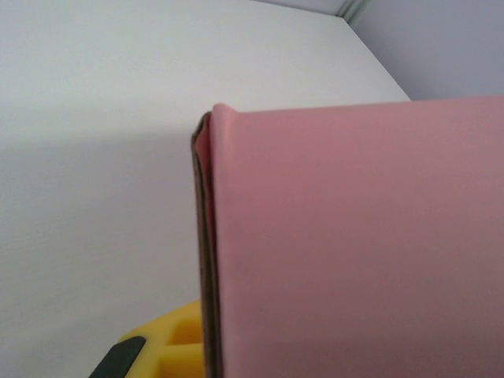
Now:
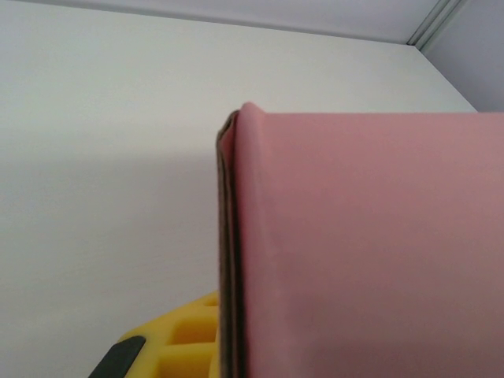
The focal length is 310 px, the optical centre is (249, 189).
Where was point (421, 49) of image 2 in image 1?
[349, 21]
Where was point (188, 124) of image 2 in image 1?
[84, 94]
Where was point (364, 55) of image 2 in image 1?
[292, 24]
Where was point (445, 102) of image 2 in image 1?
[370, 76]
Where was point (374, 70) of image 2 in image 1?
[302, 40]
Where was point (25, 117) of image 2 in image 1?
out of view
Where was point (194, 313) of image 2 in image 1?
on the gripper
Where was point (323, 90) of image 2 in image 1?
[247, 59]
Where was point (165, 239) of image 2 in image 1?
[50, 231]
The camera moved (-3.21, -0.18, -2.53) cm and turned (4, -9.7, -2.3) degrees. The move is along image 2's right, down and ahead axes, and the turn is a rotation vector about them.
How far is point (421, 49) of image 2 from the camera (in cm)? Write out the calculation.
In image 1: (349, 21)
Lens distortion: small
Corrected for the turn = (349, 21) rotated by (-4, 9.7, 2.3) degrees = (413, 42)
Disparity in x = 413 - 421 = -8 px, too small to triangulate
Depth: about 70.4 cm
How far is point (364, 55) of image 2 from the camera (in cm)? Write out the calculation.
In image 1: (292, 24)
Lens distortion: small
Corrected for the turn = (292, 24) rotated by (-4, 9.7, 2.3) degrees = (351, 48)
Disparity in x = 351 - 364 = -13 px
Pixels from centre = 351 - 249 = 102 px
Depth = (focal length * move right - pixels from centre * move ahead) / disparity = (310 * (-3.21) - 102 * (-2.53)) / (-13) = (-995.1 - (-258.06)) / (-13) = -737.04 / (-13) = 56.7 cm
